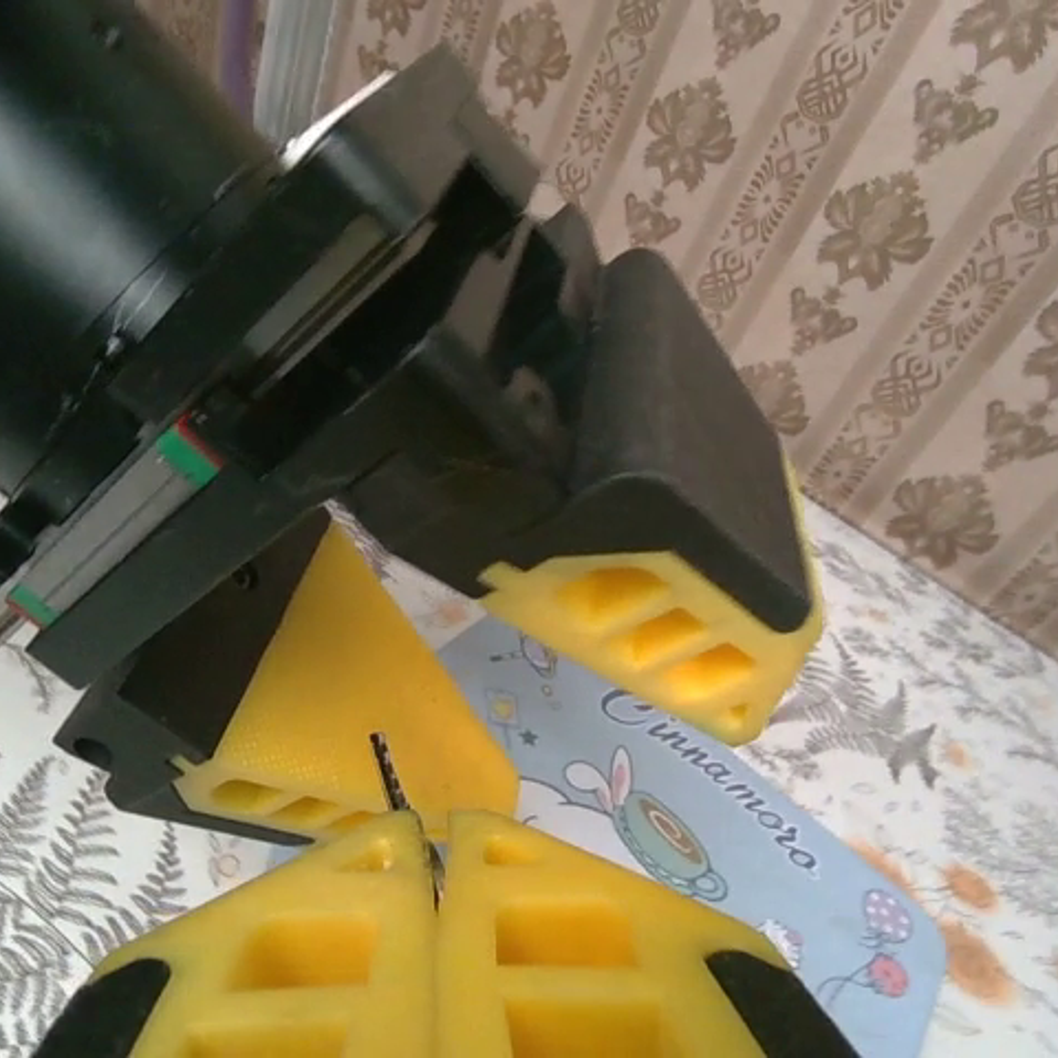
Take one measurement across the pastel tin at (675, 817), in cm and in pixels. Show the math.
Real size ≈ 17.5 cm
Endpoints: (437, 650), (935, 1000)
Size in pixels = √((935 − 437)² + (1000 − 650)²) = 609 px
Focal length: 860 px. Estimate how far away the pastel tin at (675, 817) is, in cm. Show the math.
Distance from the camera = focal length × real size ÷ size in pixels = 860 × 17.5 ÷ 609 = 24.7 cm
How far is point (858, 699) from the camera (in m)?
0.446
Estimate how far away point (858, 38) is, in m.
0.512
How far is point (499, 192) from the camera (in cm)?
8.4
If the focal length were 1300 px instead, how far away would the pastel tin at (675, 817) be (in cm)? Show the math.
Distance from the camera = focal length × real size ÷ size in pixels = 1300 × 17.5 ÷ 609 = 37.4 cm
